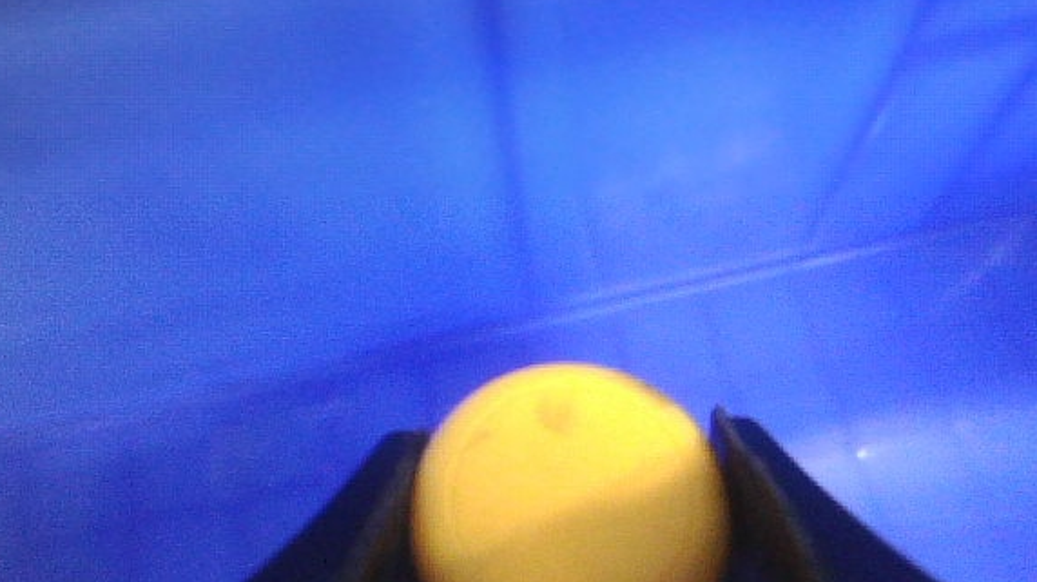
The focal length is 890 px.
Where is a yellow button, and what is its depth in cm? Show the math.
Position in the image: (571, 508)
Opposite edges: (412, 523), (727, 523)
Size in pixels = 727 − 412 = 315 px
True size ≈ 3.5 cm
Distance = focal length × true size / size in pixels = 890 × 3.5 / 315 = 9.9 cm
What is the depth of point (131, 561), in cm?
18.8
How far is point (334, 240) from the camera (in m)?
0.159
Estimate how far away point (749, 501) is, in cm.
9.6
